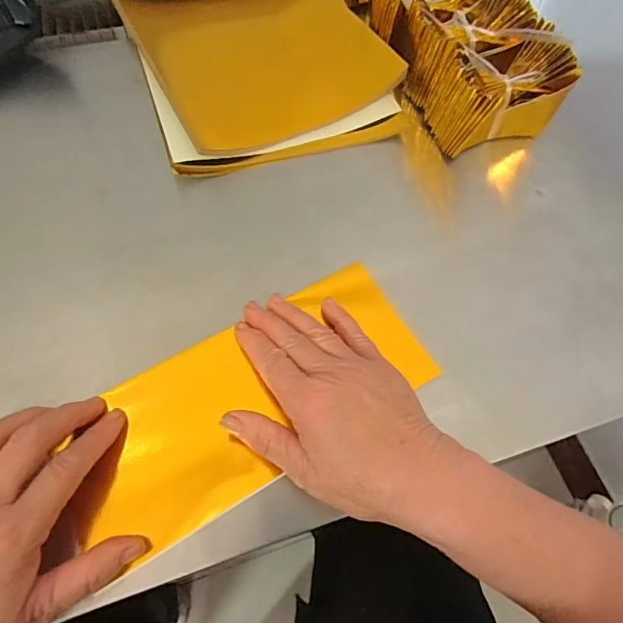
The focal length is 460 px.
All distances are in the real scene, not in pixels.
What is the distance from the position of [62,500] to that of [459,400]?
261 mm

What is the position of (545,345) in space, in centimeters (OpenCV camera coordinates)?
(17.5, 2.5, 34.9)

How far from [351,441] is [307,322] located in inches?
3.61

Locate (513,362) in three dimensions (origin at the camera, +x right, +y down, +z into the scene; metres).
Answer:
(0.150, 0.037, 0.347)

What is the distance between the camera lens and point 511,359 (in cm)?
34.9

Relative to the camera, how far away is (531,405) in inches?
12.95

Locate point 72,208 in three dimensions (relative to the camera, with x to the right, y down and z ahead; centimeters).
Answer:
(-19.9, -8.6, 38.1)

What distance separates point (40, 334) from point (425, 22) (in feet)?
1.302

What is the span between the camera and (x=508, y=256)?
1.234 ft

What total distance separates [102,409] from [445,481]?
0.219 meters

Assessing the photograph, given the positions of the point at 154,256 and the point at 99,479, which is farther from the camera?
the point at 154,256

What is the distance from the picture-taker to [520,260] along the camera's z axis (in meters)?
0.375

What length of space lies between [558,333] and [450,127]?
192mm

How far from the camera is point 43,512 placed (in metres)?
0.258

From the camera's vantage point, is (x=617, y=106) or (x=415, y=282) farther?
(x=617, y=106)

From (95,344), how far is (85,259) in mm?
70

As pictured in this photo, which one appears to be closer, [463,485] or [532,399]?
[463,485]

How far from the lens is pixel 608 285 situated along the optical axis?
1.224ft

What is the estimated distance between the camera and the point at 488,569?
0.246 m

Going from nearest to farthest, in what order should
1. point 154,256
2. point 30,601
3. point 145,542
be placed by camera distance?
point 30,601 → point 145,542 → point 154,256

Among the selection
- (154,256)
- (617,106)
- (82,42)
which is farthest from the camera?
(617,106)

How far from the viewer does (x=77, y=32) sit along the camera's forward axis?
1.588ft

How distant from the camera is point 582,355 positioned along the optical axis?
344mm
